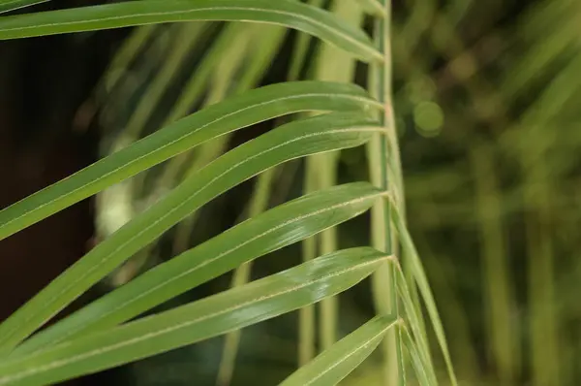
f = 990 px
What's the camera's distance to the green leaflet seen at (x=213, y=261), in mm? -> 545 millimeters
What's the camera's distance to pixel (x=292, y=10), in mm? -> 650 millimeters
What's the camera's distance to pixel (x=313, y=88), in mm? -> 659 millimeters
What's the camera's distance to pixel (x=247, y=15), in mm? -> 623 millimeters
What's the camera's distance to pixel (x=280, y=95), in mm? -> 632 millimeters
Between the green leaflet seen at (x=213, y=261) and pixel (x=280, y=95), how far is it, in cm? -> 13.8 centimeters
